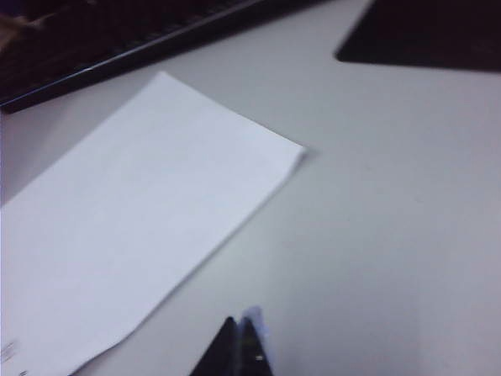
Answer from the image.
Which side of the fingers is the paper located at (107, 230) on, and how far over? No need to be exact.
Answer:
4 inches to the left.
remaining gripper advance to the paper located at (107, 230)? No need to be exact.
Answer:
6 inches.
